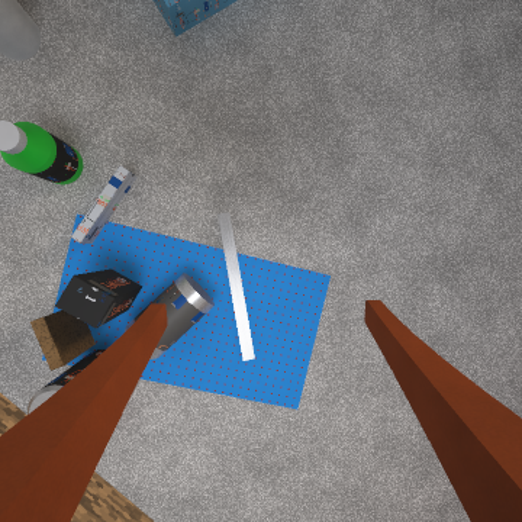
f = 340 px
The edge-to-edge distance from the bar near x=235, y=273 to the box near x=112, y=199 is 0.119 metres.
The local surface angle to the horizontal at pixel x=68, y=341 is 90°.
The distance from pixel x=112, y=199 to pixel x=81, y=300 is 0.144 metres.
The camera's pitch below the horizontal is 85°.
